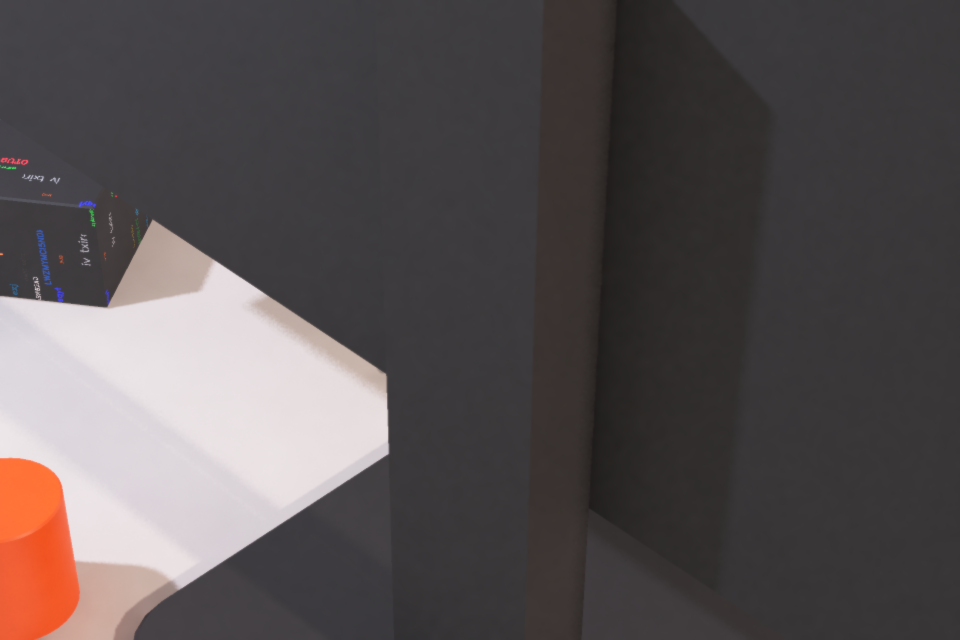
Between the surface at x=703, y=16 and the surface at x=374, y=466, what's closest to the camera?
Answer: surface at x=703, y=16
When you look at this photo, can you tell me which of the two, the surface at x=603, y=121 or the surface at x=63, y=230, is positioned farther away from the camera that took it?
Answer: surface at x=63, y=230
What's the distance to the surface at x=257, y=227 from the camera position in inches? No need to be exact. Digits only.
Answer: 24
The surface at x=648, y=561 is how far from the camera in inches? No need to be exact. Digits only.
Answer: 26
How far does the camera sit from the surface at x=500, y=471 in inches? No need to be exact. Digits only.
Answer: 21
